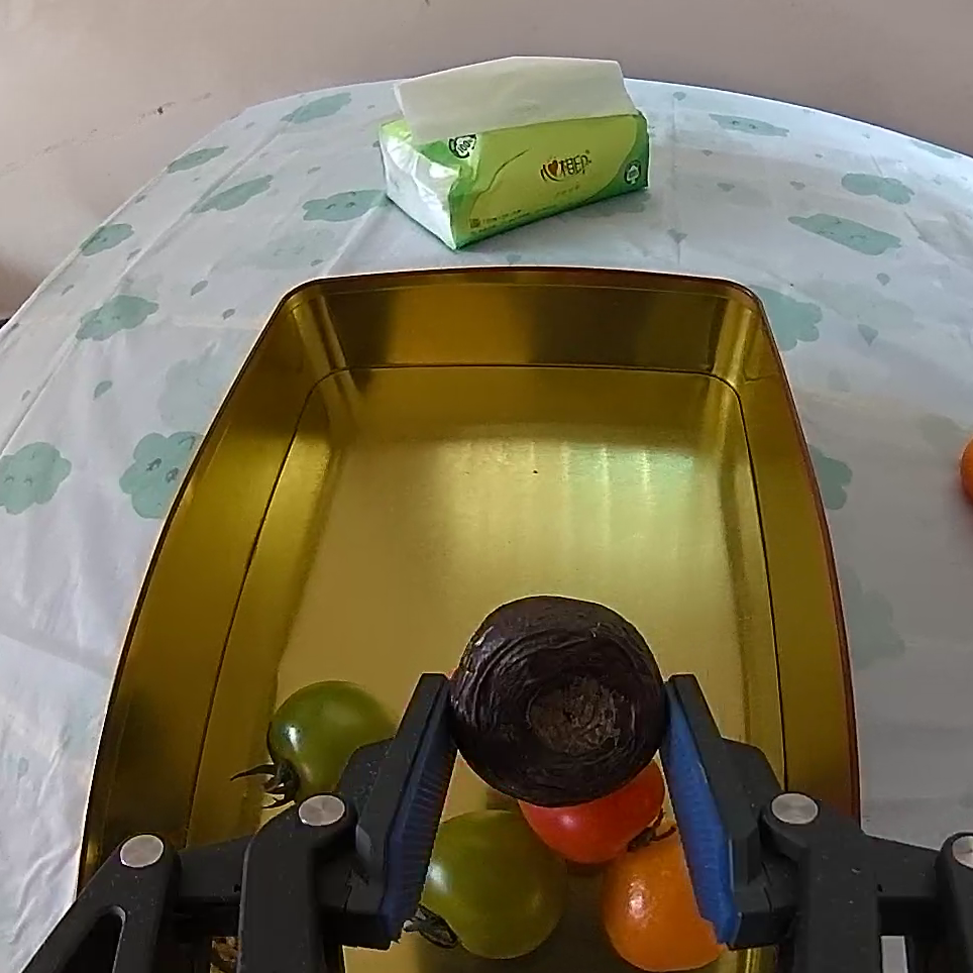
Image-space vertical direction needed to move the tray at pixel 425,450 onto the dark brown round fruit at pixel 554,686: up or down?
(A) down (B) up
A
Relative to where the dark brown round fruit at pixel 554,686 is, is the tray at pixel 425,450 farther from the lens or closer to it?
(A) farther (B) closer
A
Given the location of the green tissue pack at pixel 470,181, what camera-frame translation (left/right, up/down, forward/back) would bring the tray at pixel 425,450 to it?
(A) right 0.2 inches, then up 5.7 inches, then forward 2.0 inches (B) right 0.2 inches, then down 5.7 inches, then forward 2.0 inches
A
